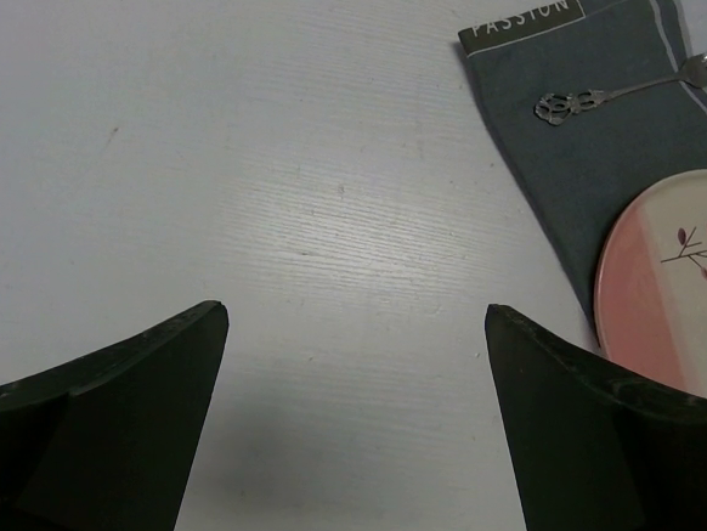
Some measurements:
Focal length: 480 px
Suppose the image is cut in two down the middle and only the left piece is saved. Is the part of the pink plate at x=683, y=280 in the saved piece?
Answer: no
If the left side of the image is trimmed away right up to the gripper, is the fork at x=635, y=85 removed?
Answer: no
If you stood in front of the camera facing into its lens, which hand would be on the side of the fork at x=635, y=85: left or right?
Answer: left
